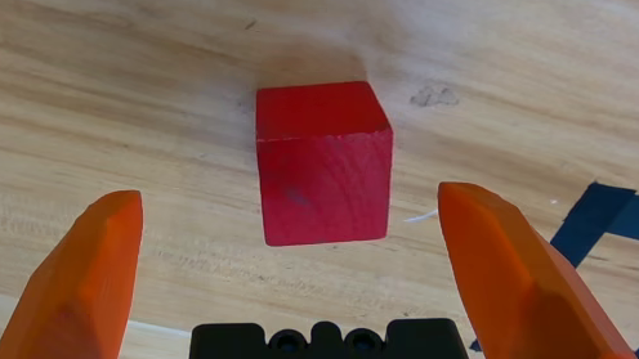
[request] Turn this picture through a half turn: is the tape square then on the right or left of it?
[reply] left
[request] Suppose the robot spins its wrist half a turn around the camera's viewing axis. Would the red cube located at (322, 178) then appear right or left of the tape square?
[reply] right
